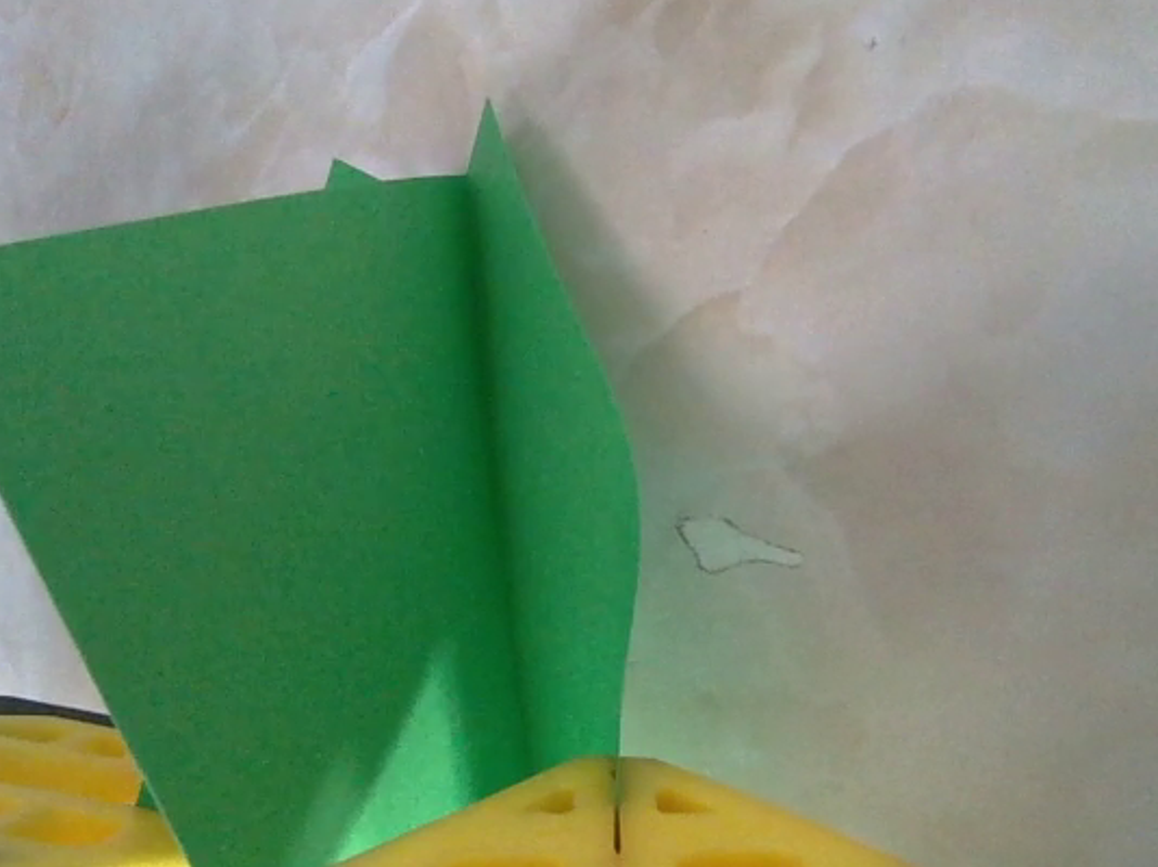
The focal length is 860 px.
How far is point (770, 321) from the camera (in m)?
0.101
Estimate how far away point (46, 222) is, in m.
0.231
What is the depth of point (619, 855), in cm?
6.9
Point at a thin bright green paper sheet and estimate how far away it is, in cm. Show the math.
Position in the image: (300, 441)
Edge pixels: (59, 607), (591, 351)
Span in the image = √((591 − 59)² + (607 − 351)²) = 590 px
Actual span ≈ 6.6 cm
Distance from the camera = focal length × actual span / span in the image = 860 × 6.6 / 590 = 9.6 cm
